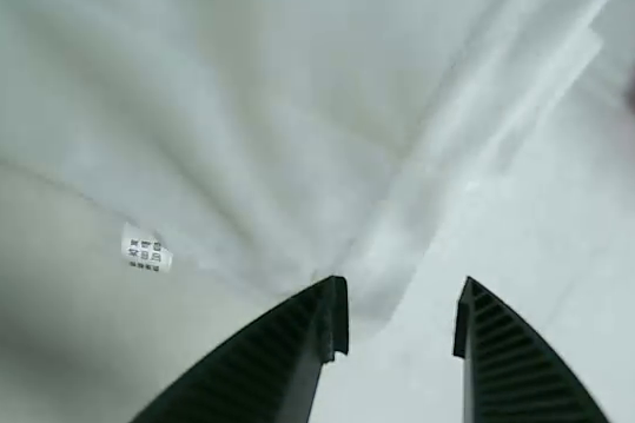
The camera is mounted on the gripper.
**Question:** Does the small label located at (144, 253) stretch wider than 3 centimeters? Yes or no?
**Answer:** No.

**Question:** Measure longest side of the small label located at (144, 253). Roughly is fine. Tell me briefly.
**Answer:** About 2 centimeters.

